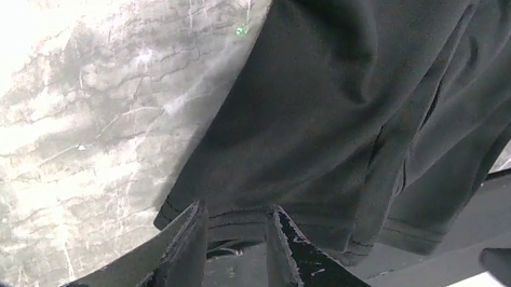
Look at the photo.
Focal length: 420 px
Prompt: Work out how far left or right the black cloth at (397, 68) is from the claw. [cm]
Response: About 6.9 centimetres to the right.

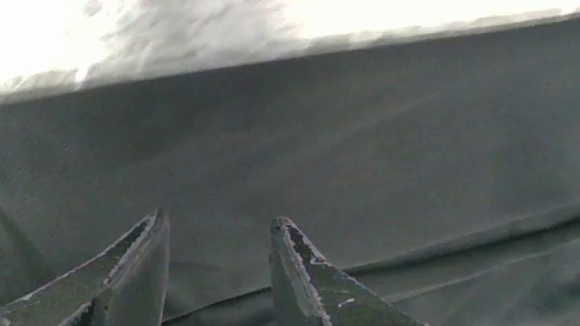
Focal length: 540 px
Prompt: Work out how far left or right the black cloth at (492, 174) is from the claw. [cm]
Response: About 11.2 centimetres to the right.

